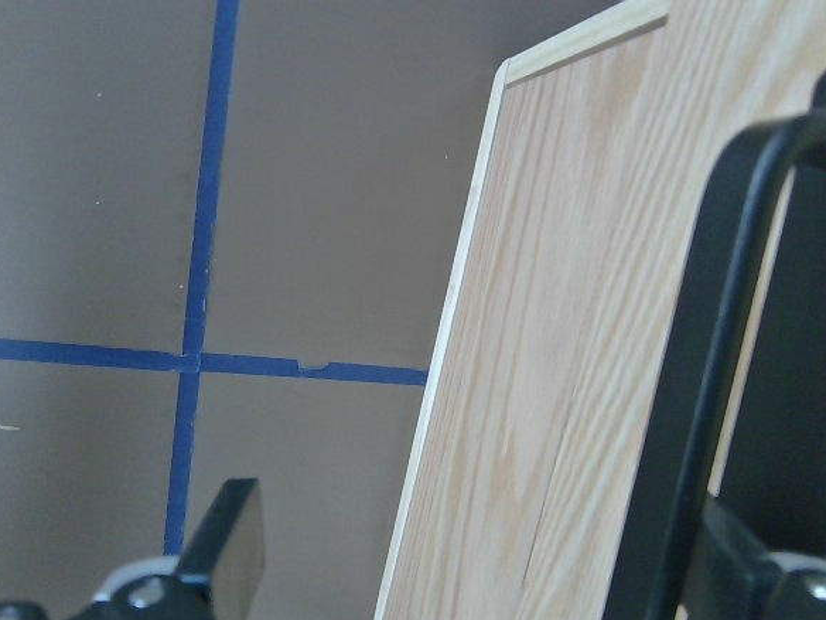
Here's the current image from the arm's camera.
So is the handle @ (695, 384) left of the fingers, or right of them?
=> right
